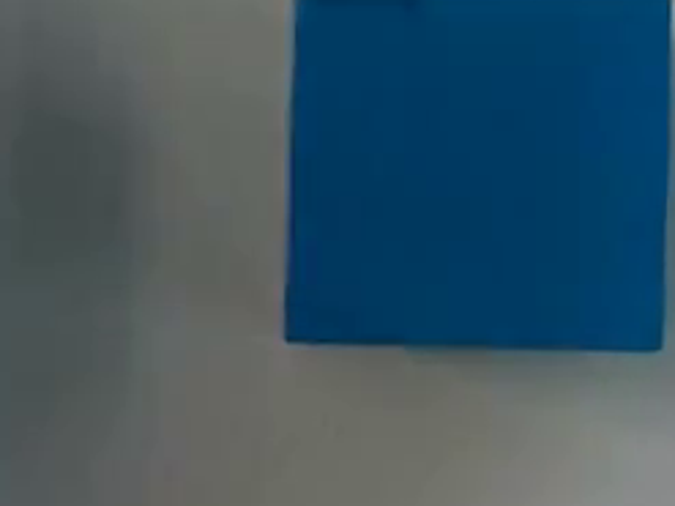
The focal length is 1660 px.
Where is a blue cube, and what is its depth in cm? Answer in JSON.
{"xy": [476, 162], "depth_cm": 22.0}
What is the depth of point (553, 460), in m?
0.27
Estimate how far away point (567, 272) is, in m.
0.22
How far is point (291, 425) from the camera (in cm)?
27.3
